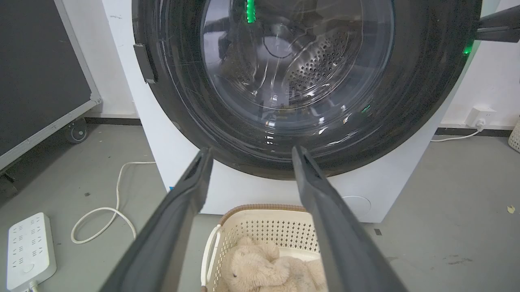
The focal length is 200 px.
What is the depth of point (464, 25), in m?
0.244
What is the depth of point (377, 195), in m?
0.496
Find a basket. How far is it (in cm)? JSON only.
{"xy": [264, 207], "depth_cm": 46.7}
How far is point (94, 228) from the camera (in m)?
0.595
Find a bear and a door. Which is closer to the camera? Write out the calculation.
Bear: at (260, 267), depth ≈ 37.7 cm
Door: at (426, 101), depth ≈ 30.3 cm
Comparison: 30.3 < 37.7
Answer: door
